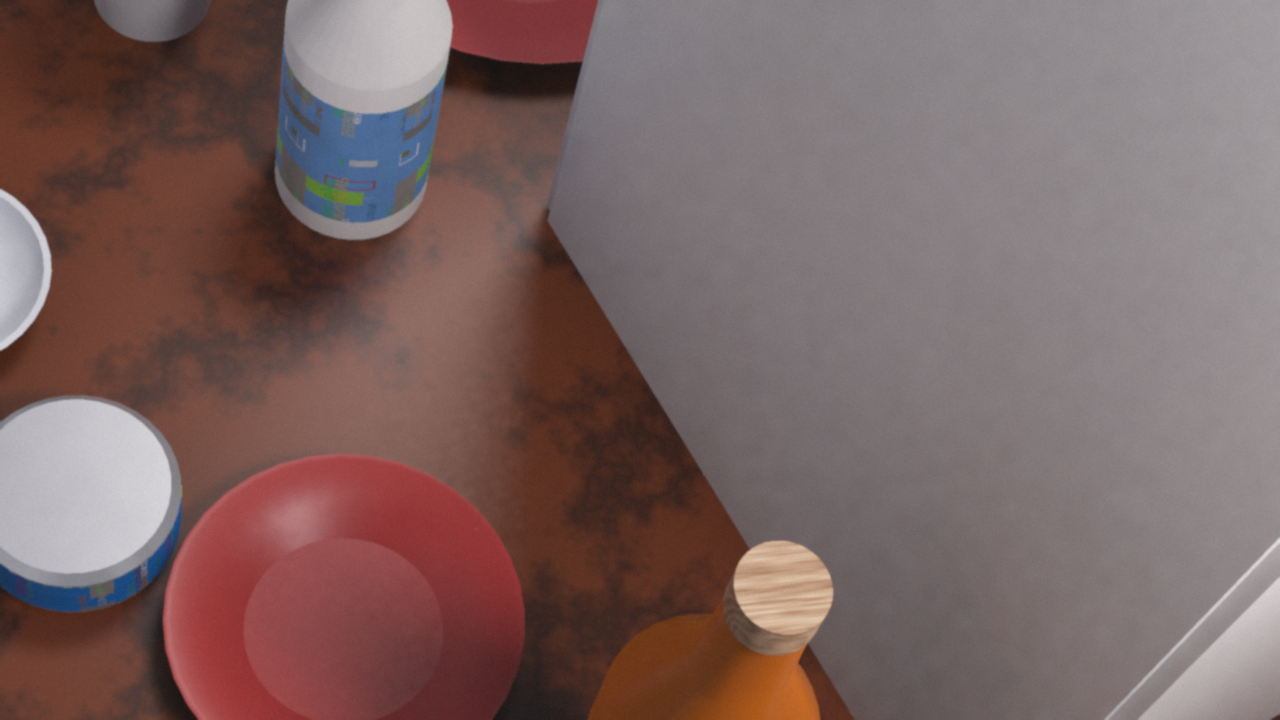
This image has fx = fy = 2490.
<question>what depth is the plate at column 343, row 599 at</question>
<answer>102.9 centimeters</answer>
<question>what depth is the can at column 84, row 503 at</question>
<answer>99.7 centimeters</answer>
<question>what depth is pixel column 142, row 422 at</question>
<answer>101.8 centimeters</answer>
<question>what depth is pixel column 242, row 45 at</question>
<answer>115.2 centimeters</answer>
